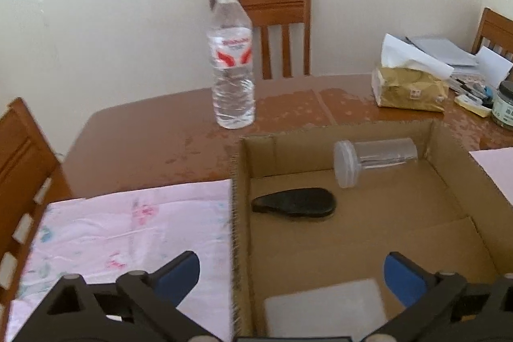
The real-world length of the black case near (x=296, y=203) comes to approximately 9 cm.
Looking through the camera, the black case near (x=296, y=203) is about 31 cm away.
